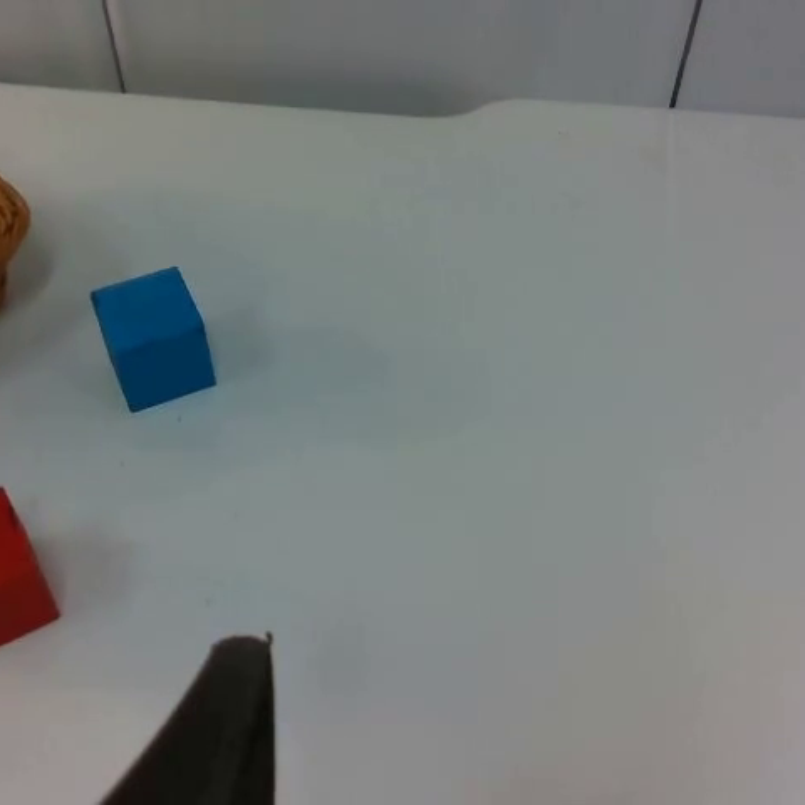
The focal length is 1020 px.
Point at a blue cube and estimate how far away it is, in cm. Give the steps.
Position in the image: (151, 322)
Opposite edges: (136, 278), (175, 398)
Size in the image = sqrt((175 - 136)^2 + (398 - 278)^2) = 126 px
Physical size ≈ 6.6 cm
Distance = focal length * physical size / size in the image = 1020 * 6.6 / 126 = 53.4 cm
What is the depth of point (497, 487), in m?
0.510
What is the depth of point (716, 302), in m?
0.581
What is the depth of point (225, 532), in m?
0.500
